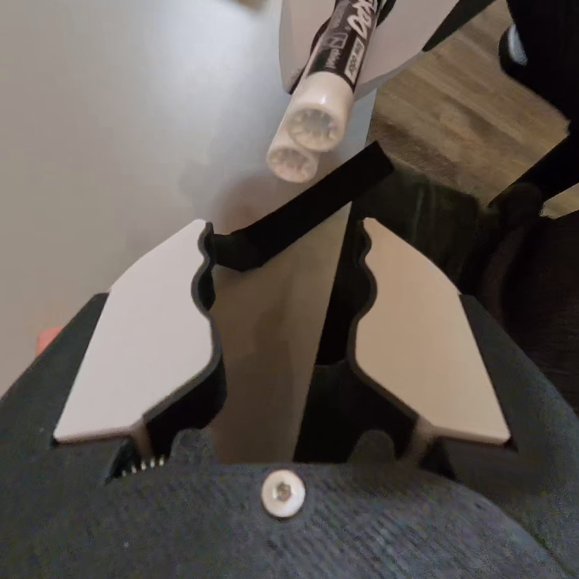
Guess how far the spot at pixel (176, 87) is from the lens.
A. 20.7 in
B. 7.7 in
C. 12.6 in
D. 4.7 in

B

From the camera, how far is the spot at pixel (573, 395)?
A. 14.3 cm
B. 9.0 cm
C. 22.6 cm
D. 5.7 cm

C

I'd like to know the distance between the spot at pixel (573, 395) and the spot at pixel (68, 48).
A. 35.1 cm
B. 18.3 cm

A

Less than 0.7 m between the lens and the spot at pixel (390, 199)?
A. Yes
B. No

A

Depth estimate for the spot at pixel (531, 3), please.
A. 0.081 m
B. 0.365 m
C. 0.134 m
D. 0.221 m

D

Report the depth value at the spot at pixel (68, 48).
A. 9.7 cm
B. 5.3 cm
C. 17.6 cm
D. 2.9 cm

C

